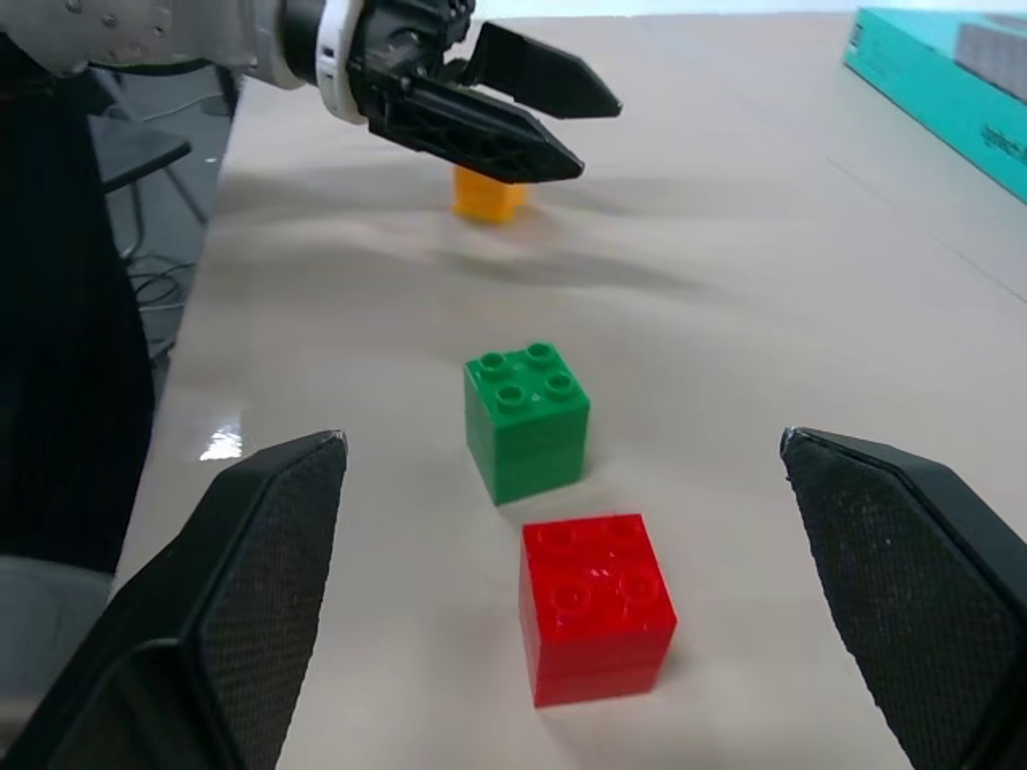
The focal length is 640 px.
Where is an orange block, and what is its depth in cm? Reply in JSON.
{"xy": [490, 194], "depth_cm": 32.1}
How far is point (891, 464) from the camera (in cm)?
7.7
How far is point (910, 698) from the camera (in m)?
0.071
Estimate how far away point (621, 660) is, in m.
0.143
